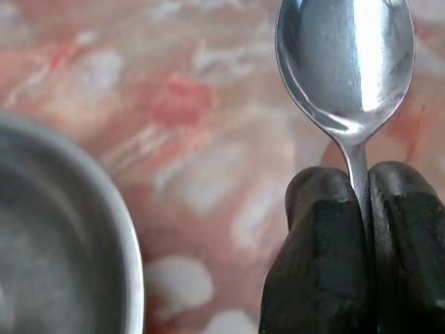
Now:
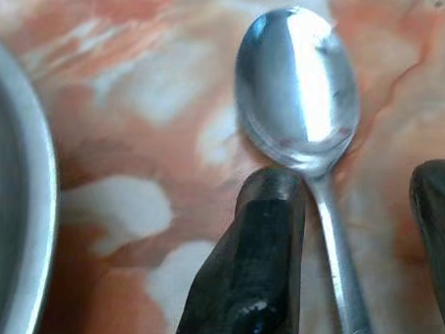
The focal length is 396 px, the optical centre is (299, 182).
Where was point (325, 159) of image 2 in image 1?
moved
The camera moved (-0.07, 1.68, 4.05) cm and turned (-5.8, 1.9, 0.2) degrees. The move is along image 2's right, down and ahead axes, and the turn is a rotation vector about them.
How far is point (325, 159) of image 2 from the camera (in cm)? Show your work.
Match in image 1: it moved, so can't triangulate
Depth ≈ 11.4 cm
